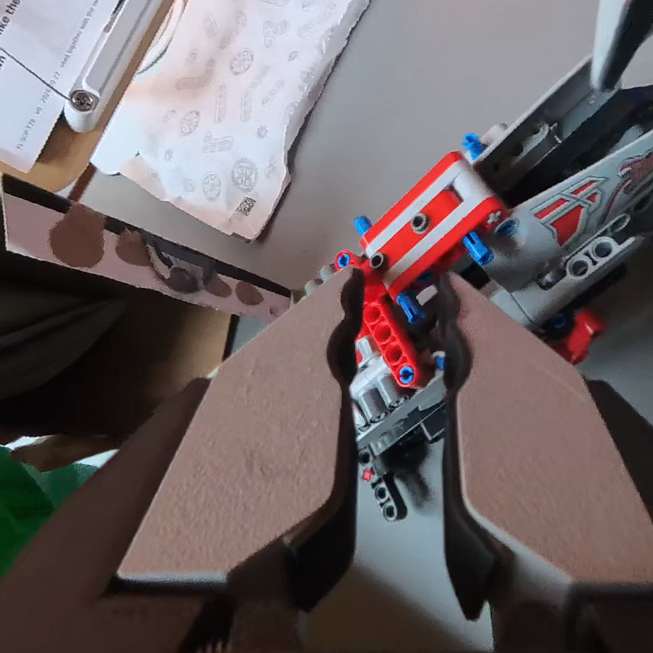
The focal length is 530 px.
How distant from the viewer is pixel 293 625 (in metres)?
0.060

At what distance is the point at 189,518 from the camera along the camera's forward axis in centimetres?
7.4

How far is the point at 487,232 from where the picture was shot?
0.456 feet

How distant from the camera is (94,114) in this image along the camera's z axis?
33.0 centimetres

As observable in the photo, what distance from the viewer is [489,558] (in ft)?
0.218

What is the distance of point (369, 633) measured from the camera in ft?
0.711

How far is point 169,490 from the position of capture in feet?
0.258

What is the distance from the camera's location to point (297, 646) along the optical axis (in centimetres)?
5.8

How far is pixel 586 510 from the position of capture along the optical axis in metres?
0.067
